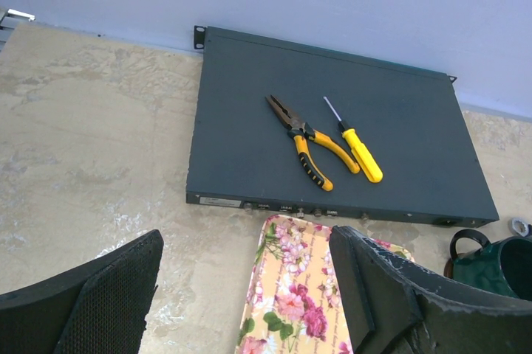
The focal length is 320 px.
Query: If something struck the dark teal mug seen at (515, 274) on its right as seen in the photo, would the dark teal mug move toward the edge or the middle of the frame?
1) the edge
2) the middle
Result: 2
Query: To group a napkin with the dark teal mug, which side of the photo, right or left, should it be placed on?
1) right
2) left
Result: 1
